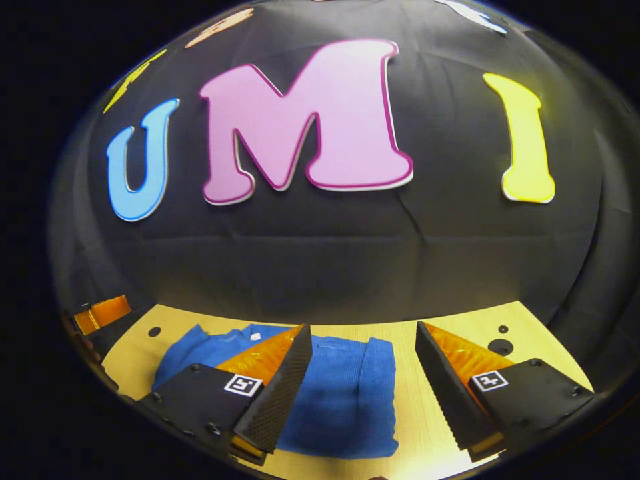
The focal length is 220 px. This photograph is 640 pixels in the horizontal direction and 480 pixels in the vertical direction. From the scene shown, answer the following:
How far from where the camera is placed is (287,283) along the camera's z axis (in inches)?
15.70

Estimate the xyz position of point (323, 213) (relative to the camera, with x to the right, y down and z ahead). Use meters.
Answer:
(0.005, -0.046, 0.324)

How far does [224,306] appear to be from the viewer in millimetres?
470

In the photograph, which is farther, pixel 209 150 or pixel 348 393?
pixel 209 150

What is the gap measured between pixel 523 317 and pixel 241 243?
0.634m

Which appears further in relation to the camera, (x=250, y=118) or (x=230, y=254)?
(x=230, y=254)

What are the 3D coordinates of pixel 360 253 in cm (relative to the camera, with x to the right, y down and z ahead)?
(6.6, 2.4, 34.4)

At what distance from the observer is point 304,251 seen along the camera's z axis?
14.19 inches

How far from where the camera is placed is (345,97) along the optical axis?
0.786 ft

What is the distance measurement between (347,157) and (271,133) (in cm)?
12.4

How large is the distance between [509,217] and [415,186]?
7.77 inches

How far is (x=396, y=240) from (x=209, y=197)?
13.26 inches

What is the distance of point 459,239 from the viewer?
0.302m

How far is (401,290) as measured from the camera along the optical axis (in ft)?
1.207

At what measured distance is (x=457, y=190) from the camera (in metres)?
0.268

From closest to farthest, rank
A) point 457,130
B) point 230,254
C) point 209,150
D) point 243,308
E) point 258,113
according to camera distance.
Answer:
point 457,130 < point 258,113 < point 209,150 < point 230,254 < point 243,308

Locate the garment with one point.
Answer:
[341,393]

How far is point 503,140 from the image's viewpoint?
0.696 ft
